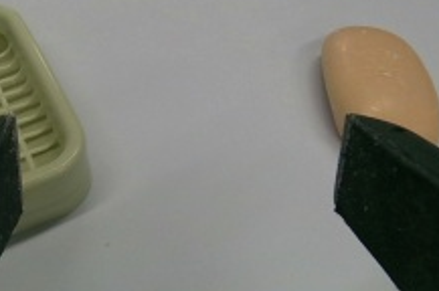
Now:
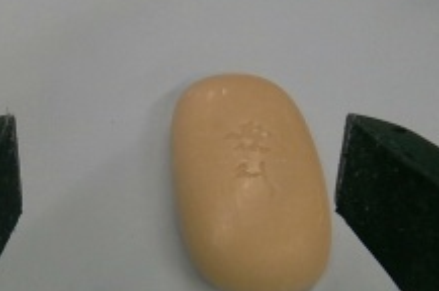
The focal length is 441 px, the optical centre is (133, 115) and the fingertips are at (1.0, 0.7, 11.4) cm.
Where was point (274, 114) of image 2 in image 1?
[398, 50]
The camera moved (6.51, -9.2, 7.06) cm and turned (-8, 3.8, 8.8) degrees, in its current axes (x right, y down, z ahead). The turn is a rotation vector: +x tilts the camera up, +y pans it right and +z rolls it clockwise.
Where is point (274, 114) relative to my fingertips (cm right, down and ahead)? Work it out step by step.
In image 1: (398, 50)
Lens distortion: small
Without the rotation = (398, 50) rotated by (8, -3.8, -8.8) degrees = (351, -49)
Shift in y = -49 - 114 = -163 px
Pixels from centre = -49 - 115 = -164 px
Depth = (focal length * move down - pixels from centre * move ahead) / shift = (441 * (-9.2) - (-164) * 7.06) / (-163) = (-4057.2 - (-1157.84)) / (-163) = -2899.36 / (-163) = 17.8 cm
Right of the camera = (x - centre x) * depth / focal length = (274 - 133) * 17.8 / 441 = 5.7 cm
Down from the camera = (y - centre y) * depth / focal length = (114 - 115) * 17.8 / 441 = 0.0 cm
From the fingertips = (right, down, depth) - fingertips = (5.7, 0.0, 17.8) - (1.0, 0.7, 11.4) = (4.7, -0.7, 6.4) cm
Is that point where the fingertips would close? no
